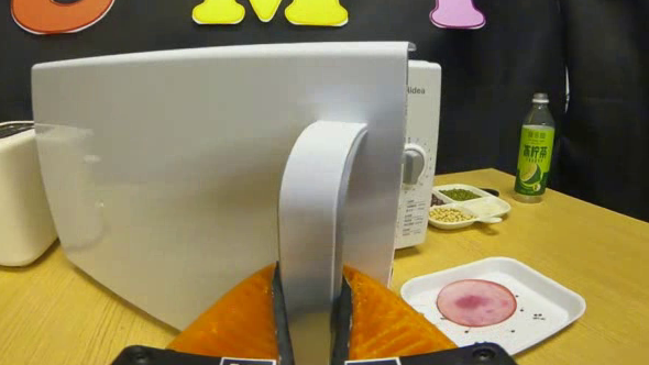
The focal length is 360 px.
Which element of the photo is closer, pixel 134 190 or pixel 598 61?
pixel 134 190

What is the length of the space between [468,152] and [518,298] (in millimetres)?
625

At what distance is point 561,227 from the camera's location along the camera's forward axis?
1.427 ft

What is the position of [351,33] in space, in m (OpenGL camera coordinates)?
(0.061, 0.368, -0.704)

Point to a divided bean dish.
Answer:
[464,206]

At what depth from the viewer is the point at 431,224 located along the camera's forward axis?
0.476 metres

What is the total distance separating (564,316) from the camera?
256 mm

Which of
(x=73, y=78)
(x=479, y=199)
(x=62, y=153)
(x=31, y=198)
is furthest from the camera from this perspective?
(x=479, y=199)

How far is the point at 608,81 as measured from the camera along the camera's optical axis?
0.710 metres

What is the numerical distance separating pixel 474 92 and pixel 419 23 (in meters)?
0.246

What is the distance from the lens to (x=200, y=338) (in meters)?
0.094

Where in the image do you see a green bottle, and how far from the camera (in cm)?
(534, 150), 49.9 cm

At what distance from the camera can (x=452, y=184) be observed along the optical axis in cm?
66.0

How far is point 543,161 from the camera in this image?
1.632 feet

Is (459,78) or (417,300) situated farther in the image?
(459,78)

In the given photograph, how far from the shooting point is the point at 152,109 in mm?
162

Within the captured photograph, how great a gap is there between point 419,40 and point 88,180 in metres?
0.759

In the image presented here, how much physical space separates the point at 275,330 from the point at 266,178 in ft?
0.237

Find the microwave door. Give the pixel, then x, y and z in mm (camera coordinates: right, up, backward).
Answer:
(202,177), at (-58, 1, -162)

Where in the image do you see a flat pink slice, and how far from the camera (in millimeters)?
[477,302], 298 millimeters

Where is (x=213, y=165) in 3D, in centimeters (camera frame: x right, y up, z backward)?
(-5.1, 0.8, -15.7)
